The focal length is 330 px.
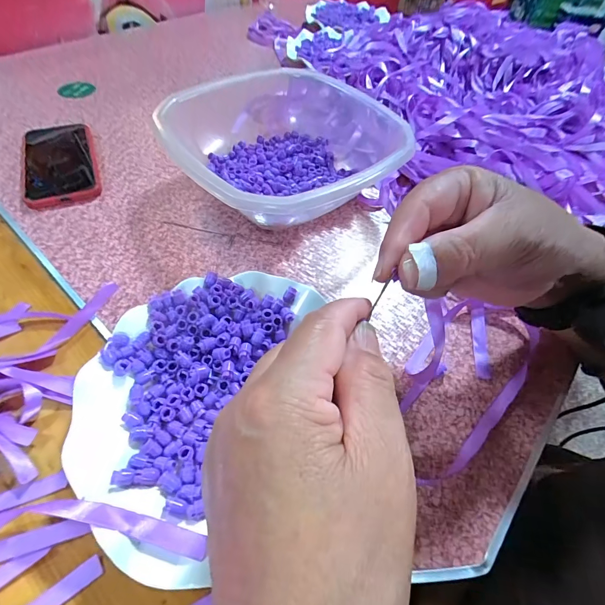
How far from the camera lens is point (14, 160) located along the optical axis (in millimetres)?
370

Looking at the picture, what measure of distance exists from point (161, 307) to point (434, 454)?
21.1 centimetres

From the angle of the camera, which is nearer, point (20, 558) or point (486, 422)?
point (20, 558)

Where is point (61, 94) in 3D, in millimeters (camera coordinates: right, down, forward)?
(-341, -293, 470)

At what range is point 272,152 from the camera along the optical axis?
1.238 feet

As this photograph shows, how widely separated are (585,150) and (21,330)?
641 millimetres

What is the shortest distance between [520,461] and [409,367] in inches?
3.52

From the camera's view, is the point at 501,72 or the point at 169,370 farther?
the point at 501,72

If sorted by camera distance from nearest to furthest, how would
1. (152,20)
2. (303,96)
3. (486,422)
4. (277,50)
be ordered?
(486,422) < (303,96) < (277,50) < (152,20)

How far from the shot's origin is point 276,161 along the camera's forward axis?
0.366 meters

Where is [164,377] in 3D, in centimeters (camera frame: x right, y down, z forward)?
(-9.2, 5.0, 22.2)

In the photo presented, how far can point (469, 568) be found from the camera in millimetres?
183

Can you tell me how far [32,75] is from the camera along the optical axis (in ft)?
1.673

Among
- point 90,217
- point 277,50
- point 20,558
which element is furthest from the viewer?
point 277,50

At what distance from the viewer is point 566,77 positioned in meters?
0.469

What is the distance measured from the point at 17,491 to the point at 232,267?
0.664 feet

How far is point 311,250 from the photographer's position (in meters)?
0.318

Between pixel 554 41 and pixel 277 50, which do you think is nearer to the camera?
pixel 554 41

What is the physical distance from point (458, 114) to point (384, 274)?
0.372 m

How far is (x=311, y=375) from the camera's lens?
10.8 cm

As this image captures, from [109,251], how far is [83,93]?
1.096ft

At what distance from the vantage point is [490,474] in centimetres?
21.3

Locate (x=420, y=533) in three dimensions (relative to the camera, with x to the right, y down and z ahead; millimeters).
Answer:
(68, 133, 192)
